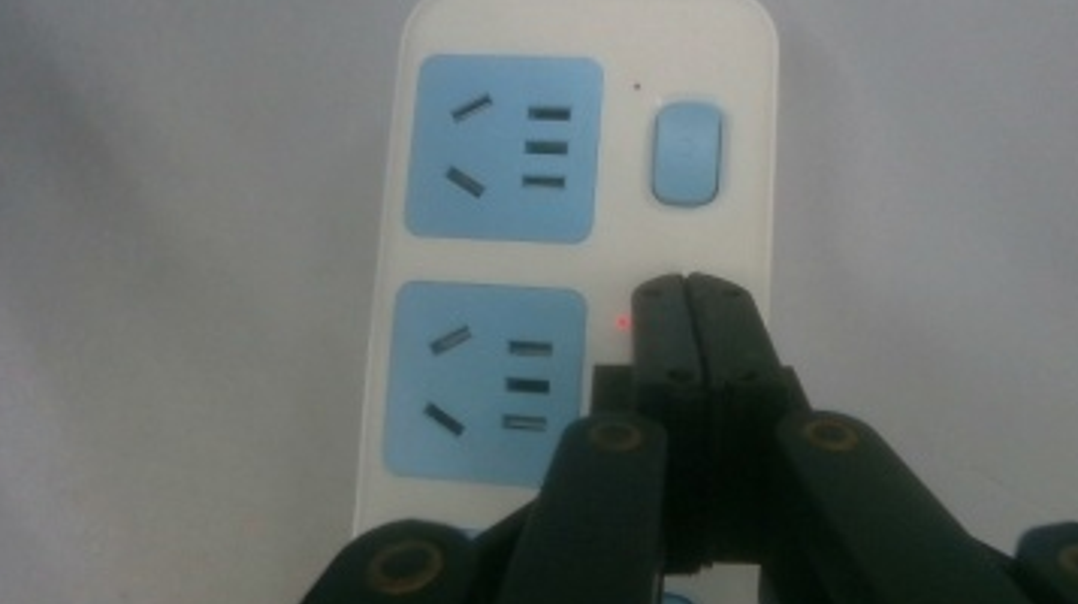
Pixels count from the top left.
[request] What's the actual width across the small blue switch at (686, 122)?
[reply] 1 centimeter
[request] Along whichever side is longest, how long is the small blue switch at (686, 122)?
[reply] 2 centimeters
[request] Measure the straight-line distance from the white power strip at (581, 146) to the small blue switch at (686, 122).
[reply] 2 centimeters
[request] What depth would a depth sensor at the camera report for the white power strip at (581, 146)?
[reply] 12 centimeters
